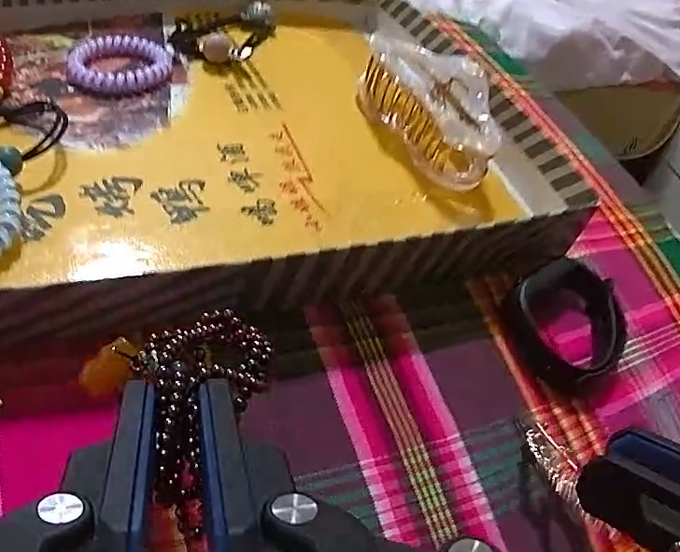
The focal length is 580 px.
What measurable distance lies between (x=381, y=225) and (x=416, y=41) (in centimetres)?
16.7

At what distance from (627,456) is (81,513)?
15.2cm

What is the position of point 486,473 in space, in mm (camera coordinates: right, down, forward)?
(52, 65, 184)

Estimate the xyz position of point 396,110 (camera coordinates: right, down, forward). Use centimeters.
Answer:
(3.0, -8.0, 27.6)

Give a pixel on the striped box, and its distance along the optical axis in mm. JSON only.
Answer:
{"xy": [148, 290], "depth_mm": 155}

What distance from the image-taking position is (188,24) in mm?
312

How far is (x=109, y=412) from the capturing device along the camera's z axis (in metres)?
0.157

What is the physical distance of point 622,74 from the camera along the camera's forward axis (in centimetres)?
84.2

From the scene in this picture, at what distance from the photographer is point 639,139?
3.125 ft

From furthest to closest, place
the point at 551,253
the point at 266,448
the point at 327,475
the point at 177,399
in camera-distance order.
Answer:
the point at 551,253 → the point at 327,475 → the point at 177,399 → the point at 266,448

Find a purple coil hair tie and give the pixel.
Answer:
[118, 63]

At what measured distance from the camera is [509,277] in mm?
250

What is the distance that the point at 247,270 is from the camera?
0.166 meters

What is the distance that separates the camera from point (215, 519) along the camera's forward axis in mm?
79

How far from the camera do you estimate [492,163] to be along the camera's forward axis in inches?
12.04

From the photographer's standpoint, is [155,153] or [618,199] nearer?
[155,153]

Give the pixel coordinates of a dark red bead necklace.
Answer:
[216, 340]

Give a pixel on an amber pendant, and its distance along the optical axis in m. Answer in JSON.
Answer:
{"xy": [109, 364], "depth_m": 0.146}

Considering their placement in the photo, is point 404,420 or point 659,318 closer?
point 404,420

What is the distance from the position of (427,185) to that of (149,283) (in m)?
0.159

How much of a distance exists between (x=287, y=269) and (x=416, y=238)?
47 millimetres
